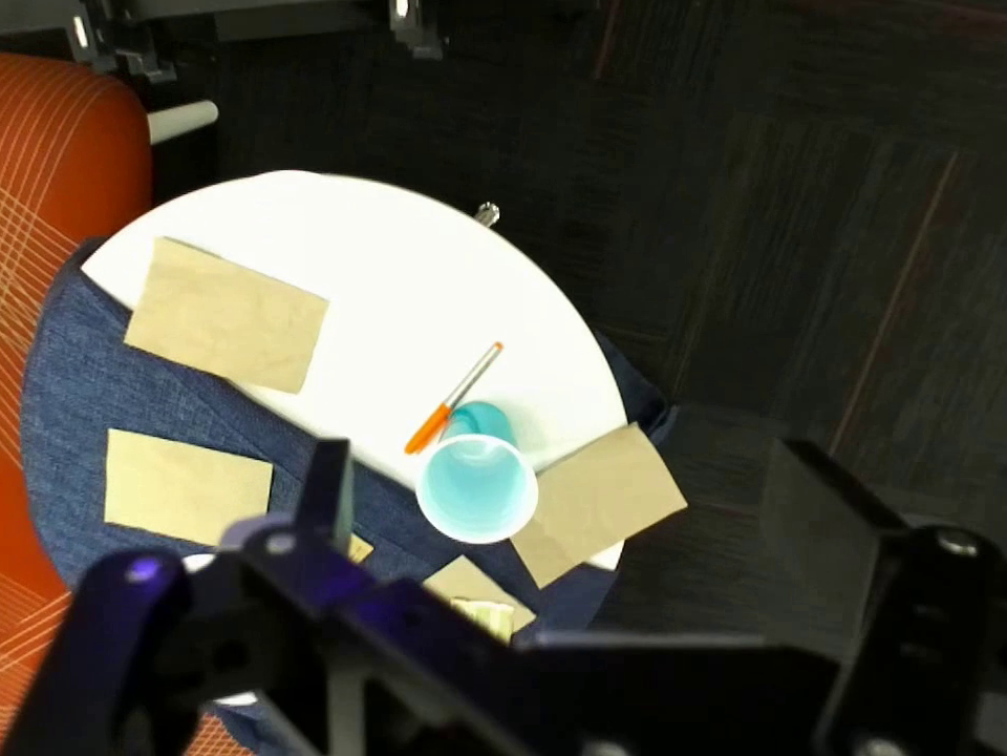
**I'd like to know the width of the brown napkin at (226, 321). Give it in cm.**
Roughly 10.4 cm

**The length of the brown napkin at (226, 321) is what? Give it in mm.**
Roughly 160 mm

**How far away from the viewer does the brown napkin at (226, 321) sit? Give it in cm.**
Roughly 69.9 cm

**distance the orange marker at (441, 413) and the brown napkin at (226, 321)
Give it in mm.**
Roughly 215 mm

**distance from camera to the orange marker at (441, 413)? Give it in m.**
Roughly 0.722 m

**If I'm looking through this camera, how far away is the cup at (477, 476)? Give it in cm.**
Roughly 72.3 cm

